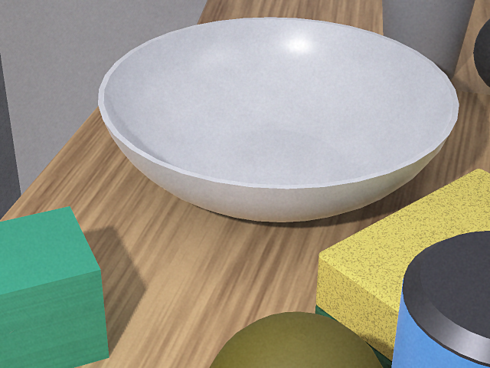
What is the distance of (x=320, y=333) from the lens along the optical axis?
319 mm

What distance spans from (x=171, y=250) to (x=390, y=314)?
130mm

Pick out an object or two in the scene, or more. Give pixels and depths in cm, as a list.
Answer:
- bowl (277, 116): 56.9 cm

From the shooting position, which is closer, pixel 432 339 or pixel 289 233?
pixel 432 339

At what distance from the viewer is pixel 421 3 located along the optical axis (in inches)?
22.82

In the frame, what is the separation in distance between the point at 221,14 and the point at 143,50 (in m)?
0.181

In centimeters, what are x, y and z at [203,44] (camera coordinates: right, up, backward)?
(-2.5, 8.4, -57.0)

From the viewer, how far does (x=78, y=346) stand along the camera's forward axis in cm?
39.4

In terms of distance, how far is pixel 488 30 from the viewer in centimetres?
58.3

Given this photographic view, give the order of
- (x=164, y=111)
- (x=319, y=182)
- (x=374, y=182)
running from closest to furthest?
(x=374, y=182), (x=319, y=182), (x=164, y=111)

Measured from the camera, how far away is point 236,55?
578mm

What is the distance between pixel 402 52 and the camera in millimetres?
546

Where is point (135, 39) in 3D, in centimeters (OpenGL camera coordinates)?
(-24.9, 32.9, -214.6)

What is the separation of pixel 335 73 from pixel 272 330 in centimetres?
28.1

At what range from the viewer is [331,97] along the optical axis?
568 mm

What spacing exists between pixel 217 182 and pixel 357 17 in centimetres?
32.6

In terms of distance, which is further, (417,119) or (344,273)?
(417,119)

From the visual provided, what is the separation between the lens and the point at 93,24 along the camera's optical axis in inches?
87.20
